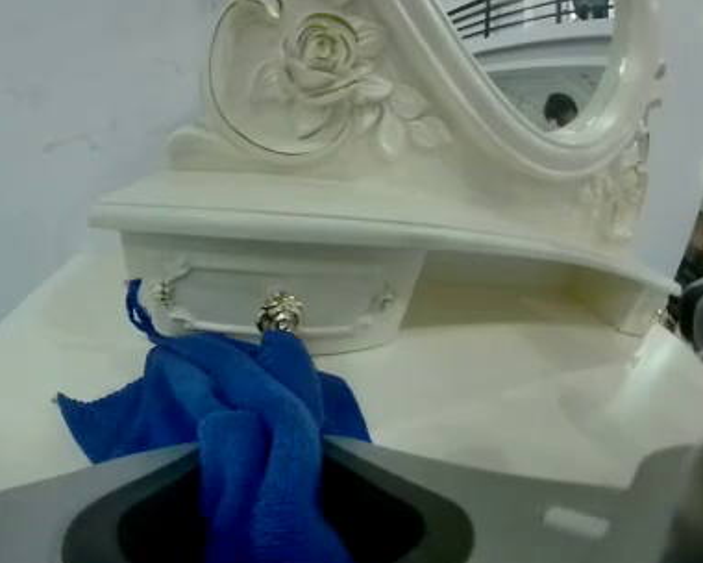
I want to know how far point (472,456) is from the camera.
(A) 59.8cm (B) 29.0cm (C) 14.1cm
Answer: C
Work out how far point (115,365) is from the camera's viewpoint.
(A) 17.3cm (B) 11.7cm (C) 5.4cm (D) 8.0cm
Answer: B
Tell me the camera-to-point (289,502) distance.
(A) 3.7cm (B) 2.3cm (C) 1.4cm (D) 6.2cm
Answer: D
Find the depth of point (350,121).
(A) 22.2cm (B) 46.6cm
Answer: A
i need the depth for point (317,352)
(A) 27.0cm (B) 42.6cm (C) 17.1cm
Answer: C
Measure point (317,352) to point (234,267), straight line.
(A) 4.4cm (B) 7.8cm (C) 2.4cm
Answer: B
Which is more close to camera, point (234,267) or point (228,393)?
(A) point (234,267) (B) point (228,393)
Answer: B
